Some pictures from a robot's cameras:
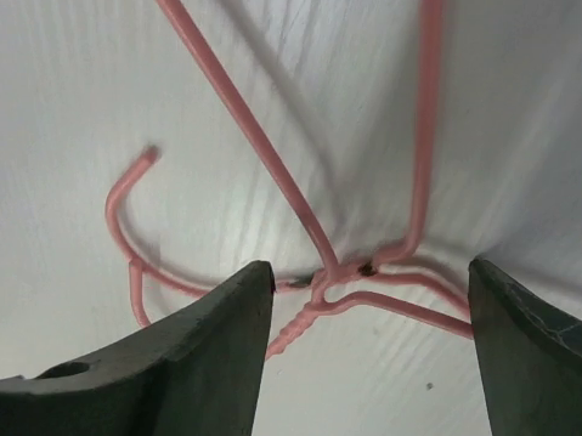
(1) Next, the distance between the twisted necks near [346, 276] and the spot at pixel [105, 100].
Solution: Around 86 millimeters.
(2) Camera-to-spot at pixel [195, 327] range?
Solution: Around 99 millimeters.
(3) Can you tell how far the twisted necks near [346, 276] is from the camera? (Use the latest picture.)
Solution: Around 164 millimeters.
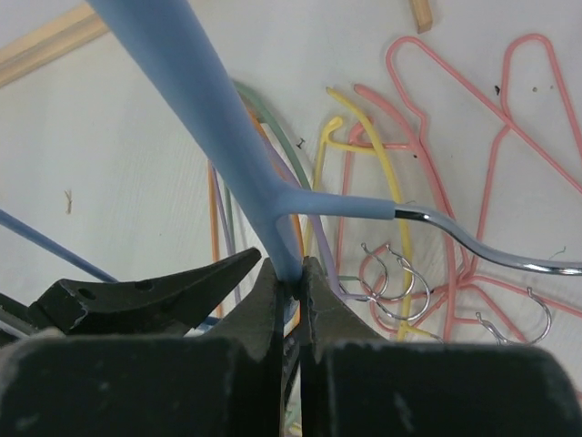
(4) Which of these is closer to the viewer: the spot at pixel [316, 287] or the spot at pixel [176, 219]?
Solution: The spot at pixel [316, 287].
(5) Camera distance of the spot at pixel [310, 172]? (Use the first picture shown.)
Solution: Around 144 millimeters.
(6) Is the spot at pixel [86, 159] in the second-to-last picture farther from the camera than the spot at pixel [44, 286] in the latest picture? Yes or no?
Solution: No.
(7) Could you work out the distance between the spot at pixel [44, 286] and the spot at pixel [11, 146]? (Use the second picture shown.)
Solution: Around 187 millimeters.
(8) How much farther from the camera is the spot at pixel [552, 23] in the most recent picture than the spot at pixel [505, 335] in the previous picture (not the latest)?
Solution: 221 millimeters.
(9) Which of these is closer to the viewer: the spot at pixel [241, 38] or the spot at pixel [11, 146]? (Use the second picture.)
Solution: The spot at pixel [241, 38].
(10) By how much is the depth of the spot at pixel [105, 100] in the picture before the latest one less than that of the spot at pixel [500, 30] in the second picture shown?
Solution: 179 millimeters.
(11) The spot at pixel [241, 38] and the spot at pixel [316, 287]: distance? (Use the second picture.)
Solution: Around 363 millimeters.
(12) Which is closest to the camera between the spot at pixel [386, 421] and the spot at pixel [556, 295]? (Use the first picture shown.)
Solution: The spot at pixel [556, 295].
